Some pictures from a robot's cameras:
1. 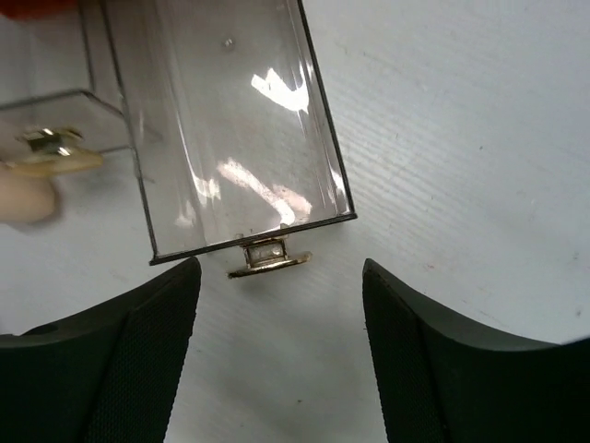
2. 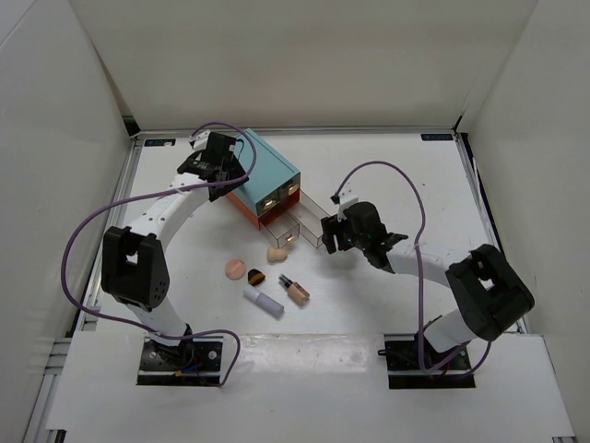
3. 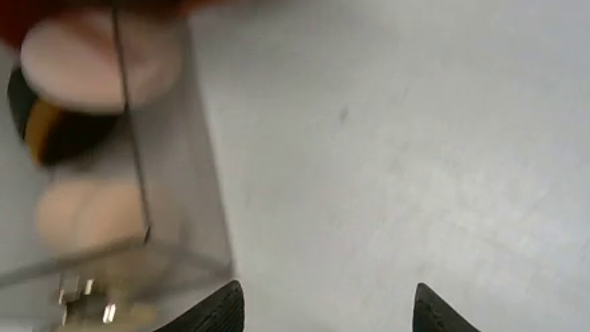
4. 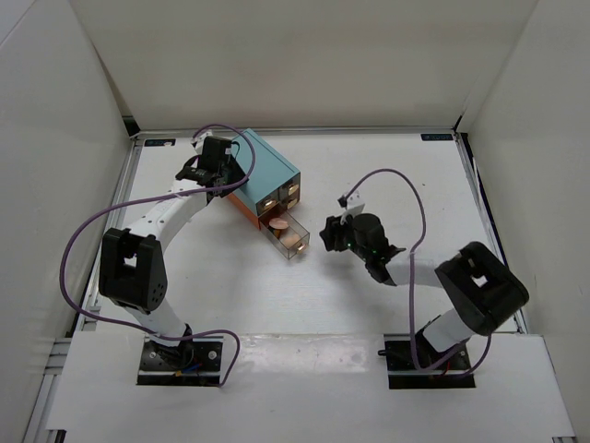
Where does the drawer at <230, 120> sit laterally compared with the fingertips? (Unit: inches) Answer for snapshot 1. Left by 1.2 in.
